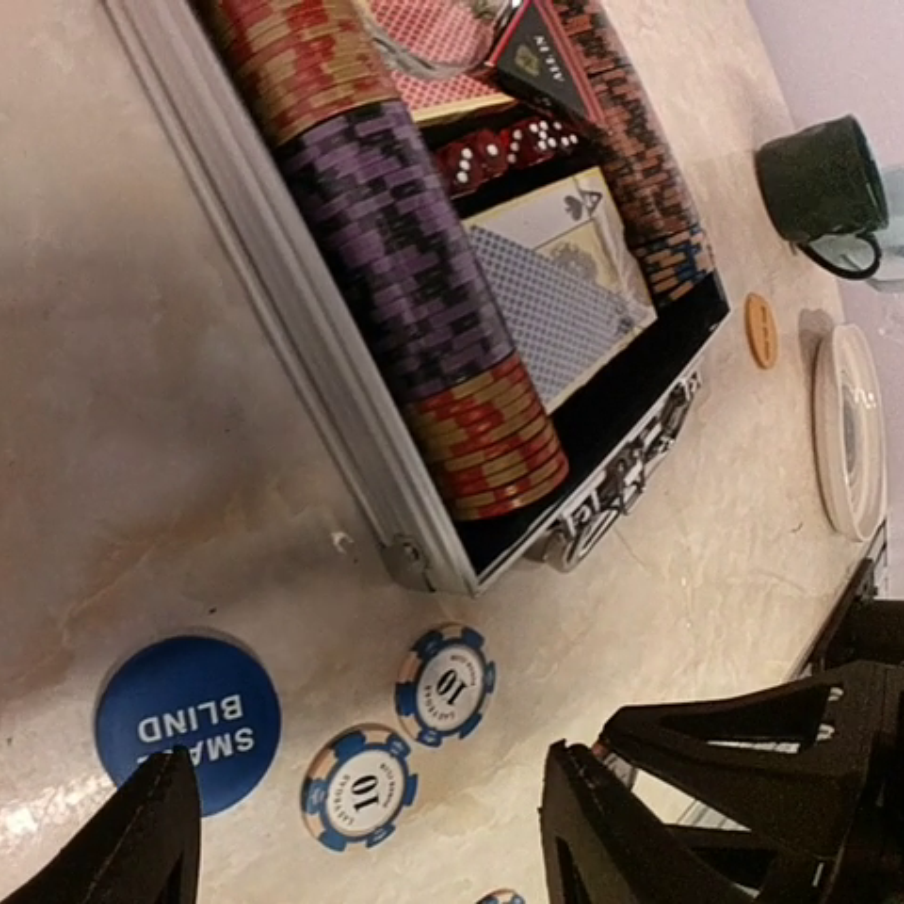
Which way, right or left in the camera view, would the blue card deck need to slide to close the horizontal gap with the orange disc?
right
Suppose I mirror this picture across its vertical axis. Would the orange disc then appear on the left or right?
left
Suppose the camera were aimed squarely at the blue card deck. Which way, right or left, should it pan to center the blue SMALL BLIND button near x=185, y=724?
left
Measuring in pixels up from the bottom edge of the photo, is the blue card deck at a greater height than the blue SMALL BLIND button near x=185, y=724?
yes
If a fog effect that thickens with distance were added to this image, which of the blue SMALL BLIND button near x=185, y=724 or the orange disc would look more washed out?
the orange disc
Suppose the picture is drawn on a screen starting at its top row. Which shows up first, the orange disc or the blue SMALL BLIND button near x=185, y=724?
the orange disc
